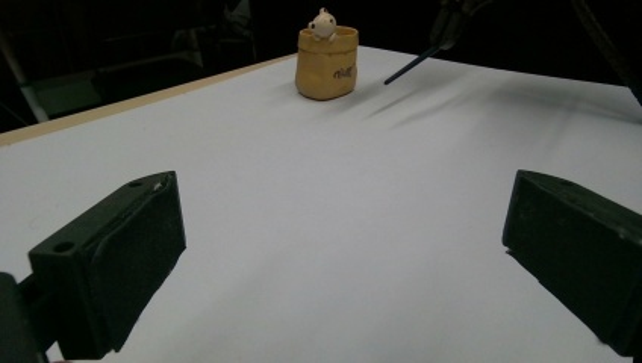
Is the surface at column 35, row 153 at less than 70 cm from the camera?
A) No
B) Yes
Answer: B) Yes
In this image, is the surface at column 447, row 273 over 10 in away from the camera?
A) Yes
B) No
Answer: B) No
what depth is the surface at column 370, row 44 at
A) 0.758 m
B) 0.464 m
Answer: A) 0.758 m
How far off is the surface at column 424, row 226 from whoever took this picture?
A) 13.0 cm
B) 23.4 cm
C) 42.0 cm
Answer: B) 23.4 cm
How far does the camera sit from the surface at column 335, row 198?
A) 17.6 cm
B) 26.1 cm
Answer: B) 26.1 cm
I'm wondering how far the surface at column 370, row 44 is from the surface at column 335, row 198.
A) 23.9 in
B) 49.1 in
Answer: A) 23.9 in
